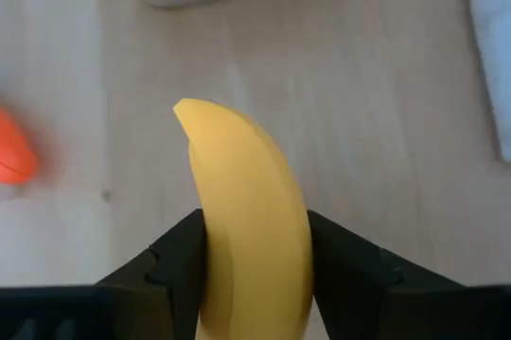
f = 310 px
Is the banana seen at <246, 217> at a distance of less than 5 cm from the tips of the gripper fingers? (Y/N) Y
